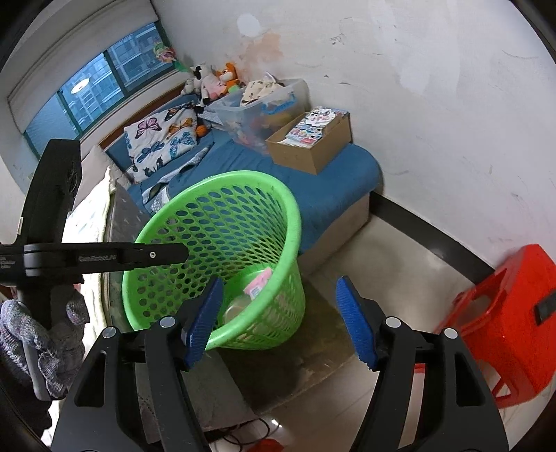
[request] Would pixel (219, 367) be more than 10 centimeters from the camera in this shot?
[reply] Yes
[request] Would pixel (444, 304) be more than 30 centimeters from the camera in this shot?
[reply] Yes
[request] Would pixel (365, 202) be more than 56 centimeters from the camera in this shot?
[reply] Yes
